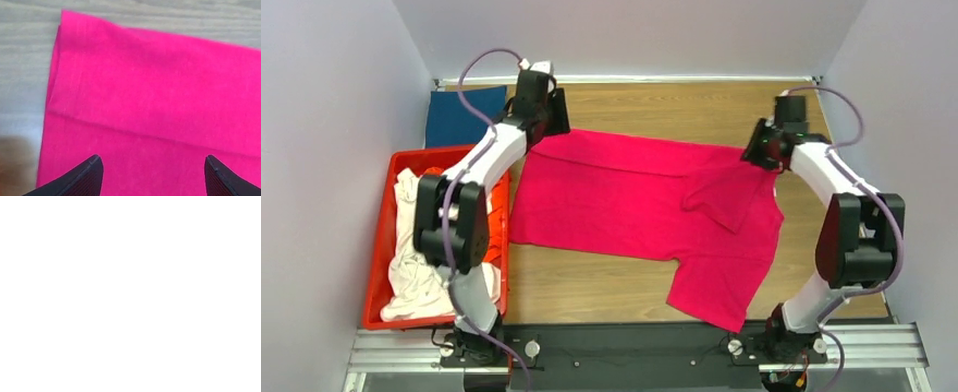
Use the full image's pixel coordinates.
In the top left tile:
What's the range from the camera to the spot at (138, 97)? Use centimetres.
27.6 centimetres

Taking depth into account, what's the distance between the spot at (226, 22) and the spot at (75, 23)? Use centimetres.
15.4 centimetres

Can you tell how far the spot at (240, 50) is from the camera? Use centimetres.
28.8 centimetres

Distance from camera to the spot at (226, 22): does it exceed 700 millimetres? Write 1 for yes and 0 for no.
0

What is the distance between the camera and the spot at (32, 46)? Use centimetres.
28.3 centimetres

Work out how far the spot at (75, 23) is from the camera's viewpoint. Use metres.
0.269 metres

